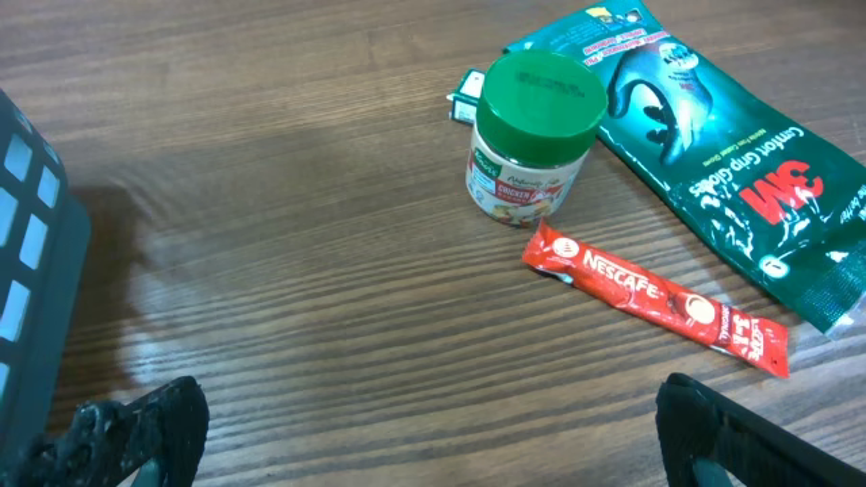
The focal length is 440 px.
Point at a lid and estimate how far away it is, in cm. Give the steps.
Pixel: (543, 103)
Edge pixels: (483, 89), (596, 127)
Apparent span = sqrt((596 - 483)**2 + (127 - 89)**2) = 119 px
True span ~ 6.0 cm
Depth = focal length * true span / apparent span = 440 * 6.0 / 119 = 22.2 cm
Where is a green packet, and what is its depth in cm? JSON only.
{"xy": [762, 187], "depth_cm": 28.8}
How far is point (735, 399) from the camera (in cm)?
23.4
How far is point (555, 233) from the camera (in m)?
0.265
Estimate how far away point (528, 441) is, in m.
0.221
